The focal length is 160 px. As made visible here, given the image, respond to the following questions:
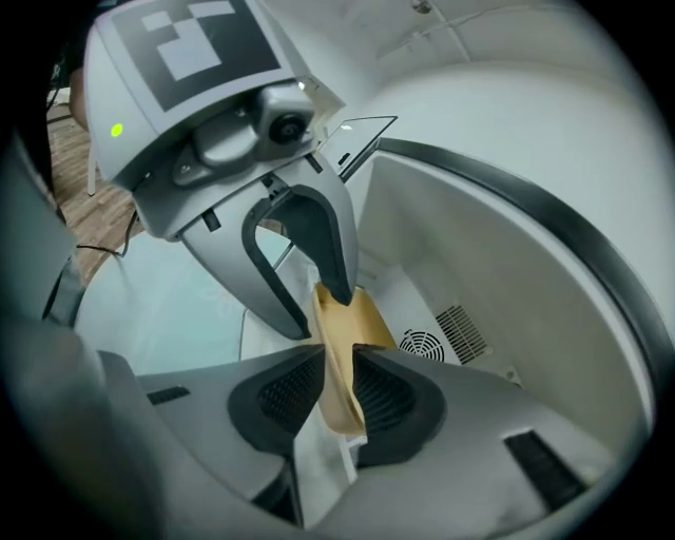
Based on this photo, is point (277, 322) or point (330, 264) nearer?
point (277, 322)

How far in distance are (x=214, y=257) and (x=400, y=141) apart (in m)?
0.20

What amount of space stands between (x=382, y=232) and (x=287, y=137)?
20.0 cm

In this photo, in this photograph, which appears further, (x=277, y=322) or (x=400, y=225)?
(x=400, y=225)

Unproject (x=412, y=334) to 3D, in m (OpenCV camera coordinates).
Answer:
(0.130, 0.117, 0.251)

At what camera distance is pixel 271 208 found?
0.333 feet

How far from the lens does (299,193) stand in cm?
10.6

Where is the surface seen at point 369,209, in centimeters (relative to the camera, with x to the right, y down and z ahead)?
(4.5, -8.4, 21.9)

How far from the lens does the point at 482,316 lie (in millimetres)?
181

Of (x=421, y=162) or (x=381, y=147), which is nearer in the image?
(x=421, y=162)

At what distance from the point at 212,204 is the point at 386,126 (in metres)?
1.20

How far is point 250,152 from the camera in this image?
0.08 meters

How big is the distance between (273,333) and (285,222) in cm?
30.2

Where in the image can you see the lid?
(352, 323)

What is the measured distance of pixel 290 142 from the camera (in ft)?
0.29

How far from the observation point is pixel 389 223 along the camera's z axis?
0.784ft

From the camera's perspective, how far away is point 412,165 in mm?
116

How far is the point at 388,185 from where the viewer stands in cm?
18.8
